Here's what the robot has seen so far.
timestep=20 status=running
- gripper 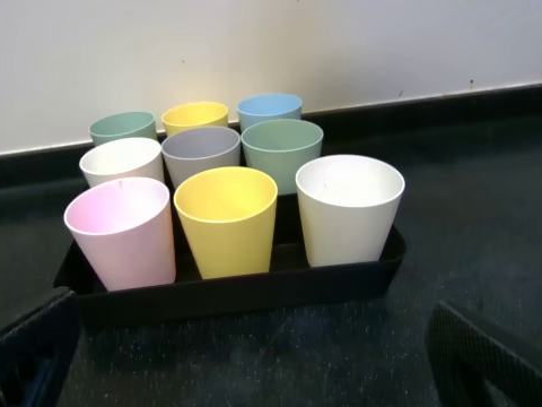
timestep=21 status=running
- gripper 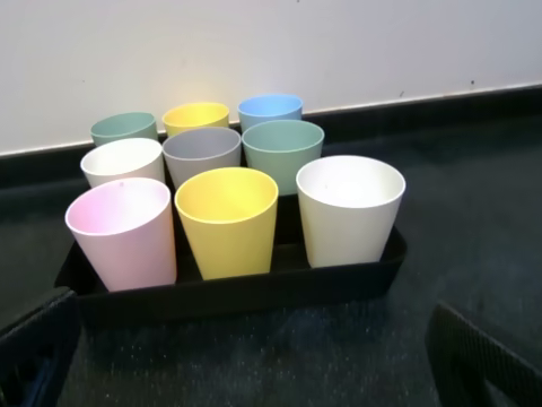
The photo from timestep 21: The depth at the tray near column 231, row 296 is 27 centimetres.
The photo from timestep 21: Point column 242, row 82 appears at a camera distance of 45 centimetres.
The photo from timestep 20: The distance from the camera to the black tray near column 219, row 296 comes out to 26 centimetres.
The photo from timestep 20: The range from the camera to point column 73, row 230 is 23 centimetres.
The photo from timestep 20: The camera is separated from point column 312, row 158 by 33 centimetres.
